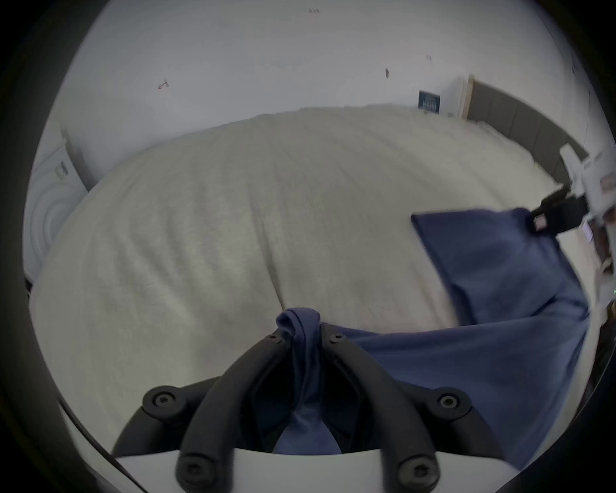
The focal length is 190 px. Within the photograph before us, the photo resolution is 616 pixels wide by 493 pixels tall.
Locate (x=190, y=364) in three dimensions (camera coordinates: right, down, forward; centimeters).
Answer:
(-8.0, 8.1, 9.4)

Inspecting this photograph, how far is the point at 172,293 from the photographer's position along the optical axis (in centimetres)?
12.6

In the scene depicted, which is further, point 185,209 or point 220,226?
point 185,209

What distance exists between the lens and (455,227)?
155mm

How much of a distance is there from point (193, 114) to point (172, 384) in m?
0.893

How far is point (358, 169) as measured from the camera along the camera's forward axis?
0.757 feet

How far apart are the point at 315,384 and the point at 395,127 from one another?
1.745 feet

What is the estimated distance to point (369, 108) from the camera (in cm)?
58.3

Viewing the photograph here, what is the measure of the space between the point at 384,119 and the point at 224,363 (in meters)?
0.630

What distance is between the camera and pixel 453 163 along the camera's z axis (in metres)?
0.264

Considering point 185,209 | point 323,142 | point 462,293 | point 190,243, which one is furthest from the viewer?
point 323,142

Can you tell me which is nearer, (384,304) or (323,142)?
(384,304)

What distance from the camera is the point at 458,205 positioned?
0.185m

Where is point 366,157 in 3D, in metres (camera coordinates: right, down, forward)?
(0.090, -0.137, 0.256)

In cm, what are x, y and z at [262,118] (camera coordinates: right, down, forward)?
(-15.0, -42.4, 51.3)

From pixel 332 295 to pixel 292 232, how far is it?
0.216 feet

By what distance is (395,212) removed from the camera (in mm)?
176

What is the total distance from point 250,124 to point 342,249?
0.523 meters

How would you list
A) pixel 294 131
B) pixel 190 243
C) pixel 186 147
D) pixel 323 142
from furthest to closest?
1. pixel 186 147
2. pixel 294 131
3. pixel 323 142
4. pixel 190 243

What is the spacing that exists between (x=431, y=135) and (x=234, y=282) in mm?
553

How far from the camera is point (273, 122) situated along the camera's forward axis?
44.6 cm

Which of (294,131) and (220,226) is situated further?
(294,131)

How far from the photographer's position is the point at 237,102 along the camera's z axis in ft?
1.912
